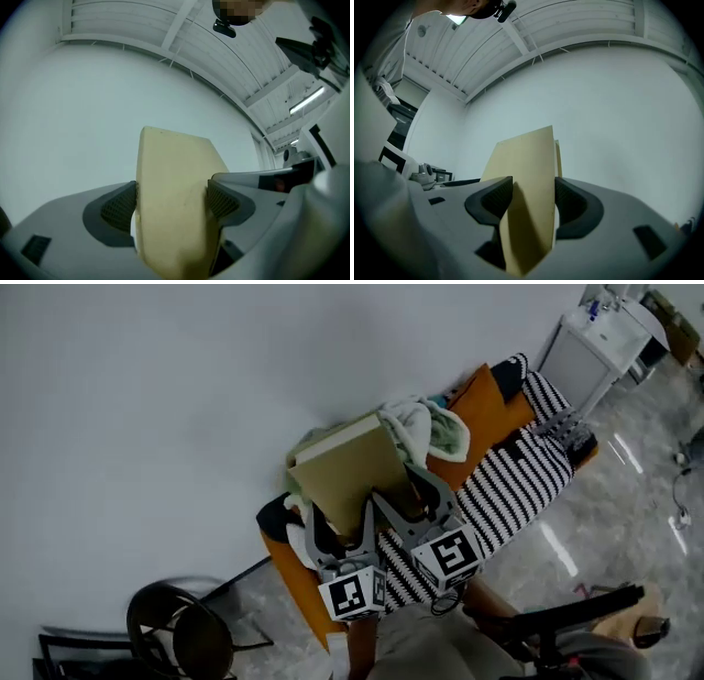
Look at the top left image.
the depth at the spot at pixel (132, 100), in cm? about 67.2 centimeters
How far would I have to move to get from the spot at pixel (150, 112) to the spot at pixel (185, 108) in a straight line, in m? about 0.402 meters
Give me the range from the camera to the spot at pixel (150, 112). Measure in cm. about 70.7 centimeters
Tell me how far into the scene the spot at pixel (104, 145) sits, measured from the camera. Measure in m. about 0.457 meters
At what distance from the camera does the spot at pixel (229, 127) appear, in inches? about 48.8 inches
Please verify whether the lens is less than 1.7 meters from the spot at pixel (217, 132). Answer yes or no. yes
